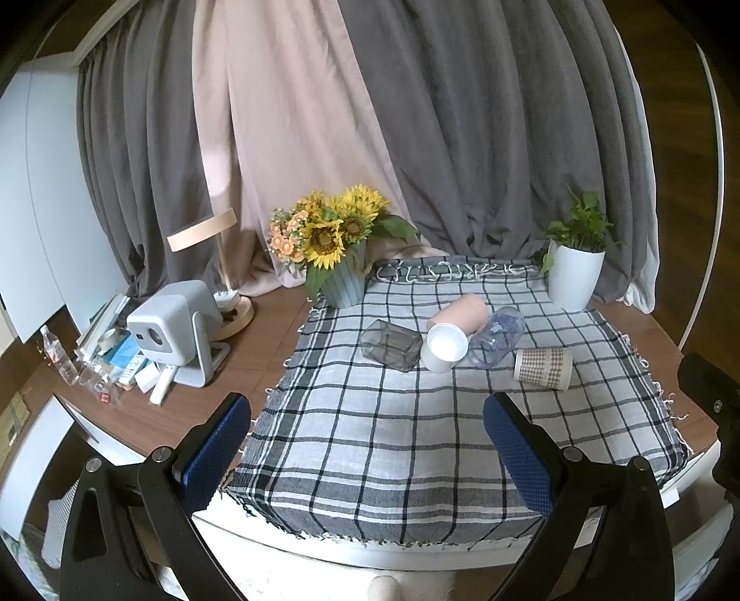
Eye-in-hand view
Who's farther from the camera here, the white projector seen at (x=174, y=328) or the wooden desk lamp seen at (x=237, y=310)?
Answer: The wooden desk lamp
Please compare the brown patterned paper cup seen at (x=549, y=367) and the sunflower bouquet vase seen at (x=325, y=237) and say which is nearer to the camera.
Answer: The brown patterned paper cup
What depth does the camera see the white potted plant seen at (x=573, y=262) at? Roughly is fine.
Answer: 468 mm
